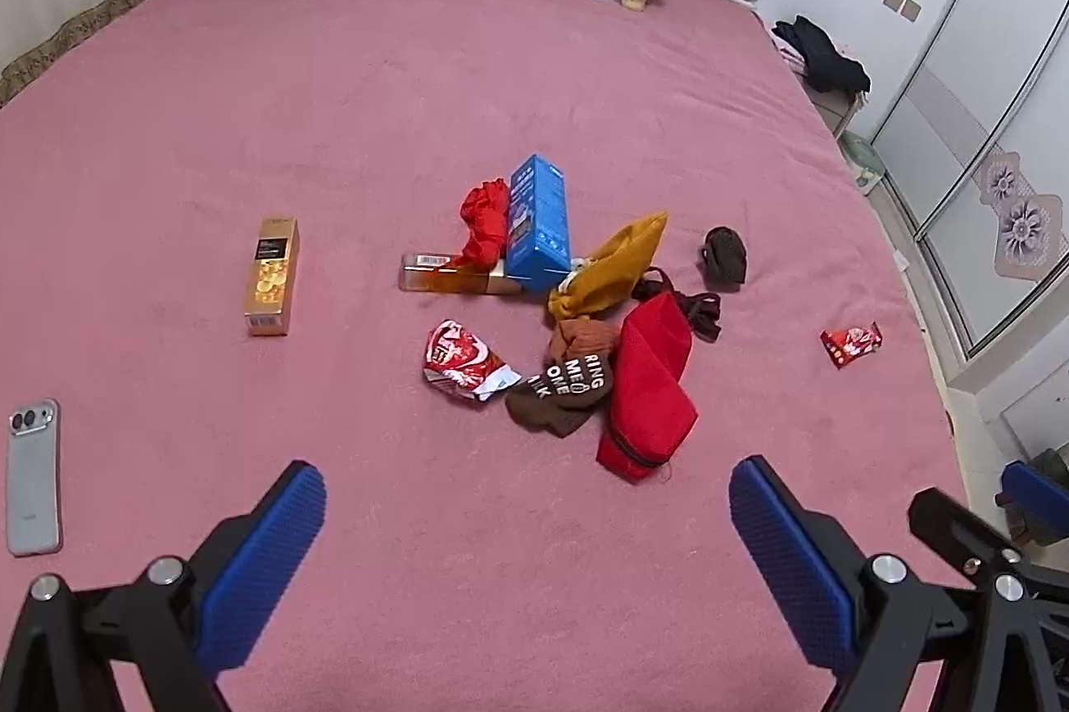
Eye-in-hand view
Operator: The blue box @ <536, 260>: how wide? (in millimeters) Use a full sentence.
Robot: The breadth of the blue box @ <536, 260> is about 58 mm.
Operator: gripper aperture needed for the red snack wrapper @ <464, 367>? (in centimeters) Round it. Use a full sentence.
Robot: The real-world width of the red snack wrapper @ <464, 367> is close to 7 cm.
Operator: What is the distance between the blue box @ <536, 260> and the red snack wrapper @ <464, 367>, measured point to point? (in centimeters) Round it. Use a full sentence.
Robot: A string stretched from the blue box @ <536, 260> to the red snack wrapper @ <464, 367> would measure 12 cm.
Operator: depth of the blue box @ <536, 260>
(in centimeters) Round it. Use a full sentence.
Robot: The blue box @ <536, 260> lies at roughly 45 cm from the camera.
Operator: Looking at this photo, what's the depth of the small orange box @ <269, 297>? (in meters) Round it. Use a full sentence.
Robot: Along the camera's viewing axis, the small orange box @ <269, 297> is 0.40 m out.
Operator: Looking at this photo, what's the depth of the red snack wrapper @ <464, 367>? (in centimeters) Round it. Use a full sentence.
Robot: Seen from the camera, the red snack wrapper @ <464, 367> lies at a depth of 41 cm.
